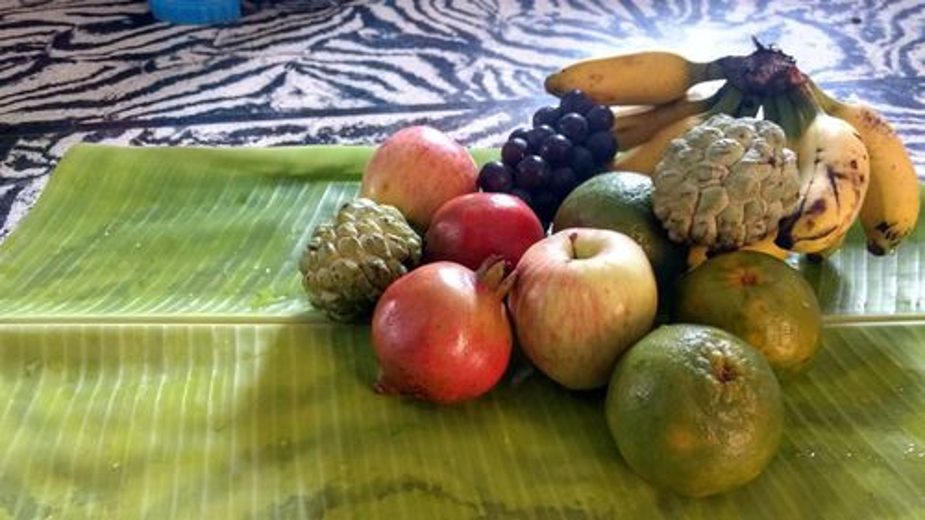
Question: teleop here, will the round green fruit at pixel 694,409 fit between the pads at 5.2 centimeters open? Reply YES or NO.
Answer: NO

